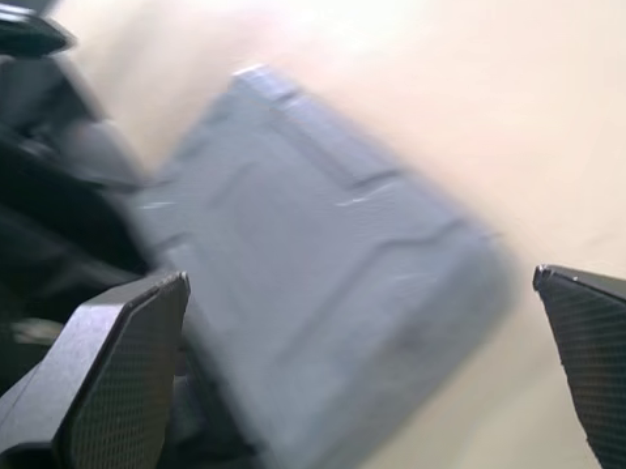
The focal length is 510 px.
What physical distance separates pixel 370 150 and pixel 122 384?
158mm

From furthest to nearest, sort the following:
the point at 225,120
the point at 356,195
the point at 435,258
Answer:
the point at 225,120 → the point at 356,195 → the point at 435,258

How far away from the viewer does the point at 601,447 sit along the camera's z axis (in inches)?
3.13

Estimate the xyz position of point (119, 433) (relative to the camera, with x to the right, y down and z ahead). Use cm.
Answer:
(-2.5, 2.6, 6.6)

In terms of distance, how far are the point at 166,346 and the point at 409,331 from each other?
4.08 inches

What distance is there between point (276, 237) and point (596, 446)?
0.506ft

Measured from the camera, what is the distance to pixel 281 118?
0.248 m

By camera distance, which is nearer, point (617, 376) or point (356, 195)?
point (617, 376)

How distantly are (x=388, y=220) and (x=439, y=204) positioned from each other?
0.064ft

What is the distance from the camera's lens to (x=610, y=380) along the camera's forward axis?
0.249ft

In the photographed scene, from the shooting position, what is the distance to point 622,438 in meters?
0.073

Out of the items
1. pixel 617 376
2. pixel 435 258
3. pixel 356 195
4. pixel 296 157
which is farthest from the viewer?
pixel 296 157

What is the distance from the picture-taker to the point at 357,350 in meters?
0.175

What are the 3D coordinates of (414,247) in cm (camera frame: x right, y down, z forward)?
(3.5, 0.4, 17.8)

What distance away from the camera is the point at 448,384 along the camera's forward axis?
0.646 ft

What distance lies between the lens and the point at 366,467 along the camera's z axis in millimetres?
211

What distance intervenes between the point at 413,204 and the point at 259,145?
95 millimetres

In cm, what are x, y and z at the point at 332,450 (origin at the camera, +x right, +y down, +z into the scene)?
(0.7, 7.6, 18.2)

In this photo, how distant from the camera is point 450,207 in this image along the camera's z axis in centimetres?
17.8

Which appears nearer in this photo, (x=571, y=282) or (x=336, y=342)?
(x=571, y=282)

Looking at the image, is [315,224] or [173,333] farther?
[315,224]

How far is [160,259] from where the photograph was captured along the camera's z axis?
10.47 inches

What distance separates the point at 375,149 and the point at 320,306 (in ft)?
0.218
